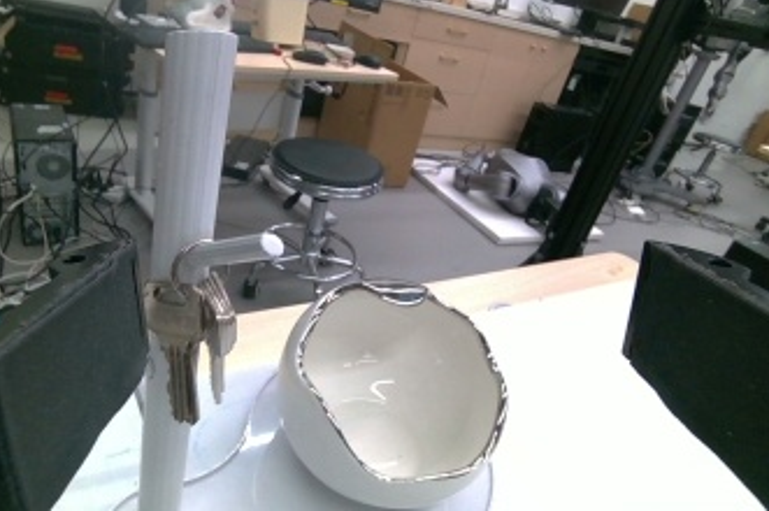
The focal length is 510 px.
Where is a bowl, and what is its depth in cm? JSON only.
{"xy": [393, 402], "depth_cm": 34.4}
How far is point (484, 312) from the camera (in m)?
0.526
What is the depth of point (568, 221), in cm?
144.3
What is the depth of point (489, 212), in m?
2.405
